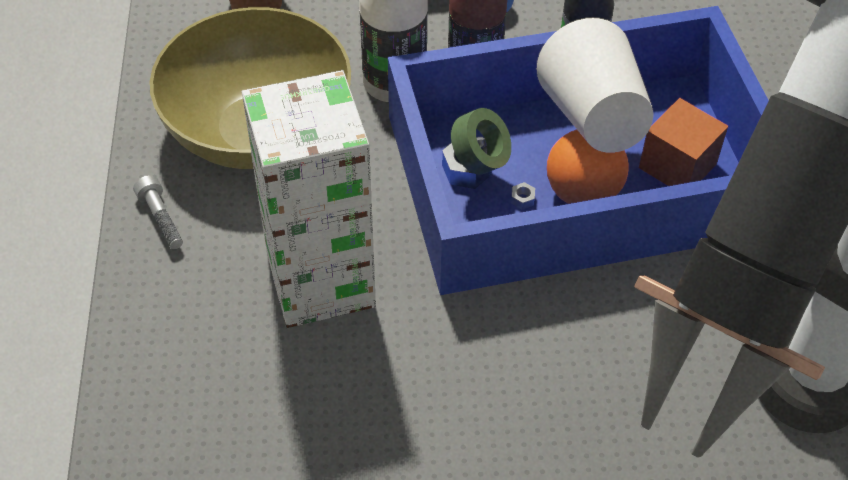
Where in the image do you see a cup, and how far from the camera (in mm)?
(596, 83), 981 mm

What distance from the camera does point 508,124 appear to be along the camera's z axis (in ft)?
3.696

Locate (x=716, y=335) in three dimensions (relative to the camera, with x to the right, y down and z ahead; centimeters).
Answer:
(23.2, 7.6, 99.7)

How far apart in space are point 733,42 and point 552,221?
0.259 m

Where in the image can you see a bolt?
(151, 196)

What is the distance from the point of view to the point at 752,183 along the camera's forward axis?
539 mm

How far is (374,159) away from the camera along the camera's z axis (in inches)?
43.49

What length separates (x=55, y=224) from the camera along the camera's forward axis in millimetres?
2182

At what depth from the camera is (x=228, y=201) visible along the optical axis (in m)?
1.075

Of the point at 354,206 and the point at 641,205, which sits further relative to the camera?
the point at 641,205

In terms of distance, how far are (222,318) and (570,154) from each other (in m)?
0.311

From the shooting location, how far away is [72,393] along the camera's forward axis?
198.1 centimetres

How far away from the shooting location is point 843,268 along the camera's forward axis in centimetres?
81.9

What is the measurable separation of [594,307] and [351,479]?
244mm

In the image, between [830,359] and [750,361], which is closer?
[750,361]

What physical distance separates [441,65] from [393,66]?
43mm

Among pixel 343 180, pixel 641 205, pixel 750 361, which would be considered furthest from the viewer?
pixel 641 205

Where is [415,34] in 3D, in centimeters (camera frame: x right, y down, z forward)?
(-0.7, -17.8, 108.7)

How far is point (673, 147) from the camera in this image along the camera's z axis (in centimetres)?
104.9
